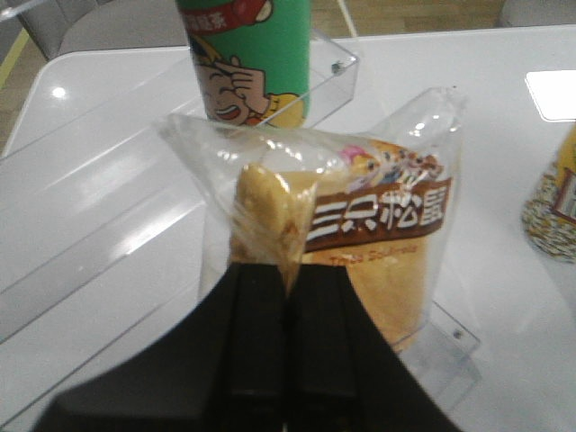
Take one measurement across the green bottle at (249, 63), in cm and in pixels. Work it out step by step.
Actual size: about 5.9 cm
Opposite edges: (194, 63), (308, 63)
Size in the image = 308 - 194 = 114 px
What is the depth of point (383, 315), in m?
0.168
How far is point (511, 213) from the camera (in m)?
0.455
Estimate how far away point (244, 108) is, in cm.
23.8
